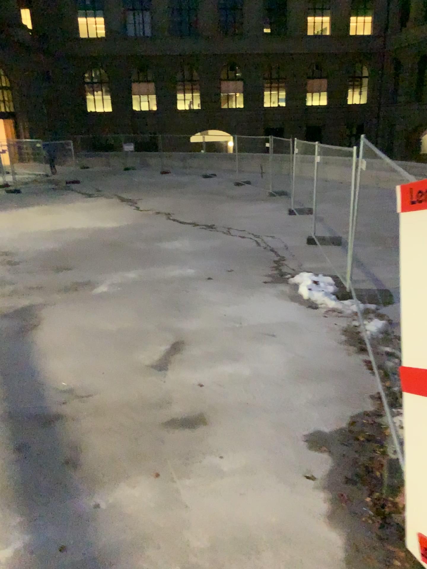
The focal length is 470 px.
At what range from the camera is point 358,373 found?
461 centimetres

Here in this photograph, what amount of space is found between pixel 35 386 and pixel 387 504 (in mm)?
3196

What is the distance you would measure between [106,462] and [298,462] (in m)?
1.42

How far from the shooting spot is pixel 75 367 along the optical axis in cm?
488

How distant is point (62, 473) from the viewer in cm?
343

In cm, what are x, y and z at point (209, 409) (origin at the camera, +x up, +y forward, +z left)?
(-114, 414, 3)

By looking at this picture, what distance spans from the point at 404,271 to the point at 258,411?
6.56 ft

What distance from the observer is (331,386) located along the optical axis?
4402mm

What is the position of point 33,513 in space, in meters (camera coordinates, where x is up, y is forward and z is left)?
(-1.54, 3.10, 1.17)

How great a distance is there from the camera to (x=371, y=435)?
3750 mm

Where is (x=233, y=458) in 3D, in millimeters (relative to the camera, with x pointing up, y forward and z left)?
(-1351, 3561, -157)

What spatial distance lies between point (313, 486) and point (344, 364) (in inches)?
68.2

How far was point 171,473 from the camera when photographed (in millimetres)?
3424

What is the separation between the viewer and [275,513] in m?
3.05

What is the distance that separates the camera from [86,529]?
2975 mm

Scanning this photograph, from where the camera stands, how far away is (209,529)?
2.96 m
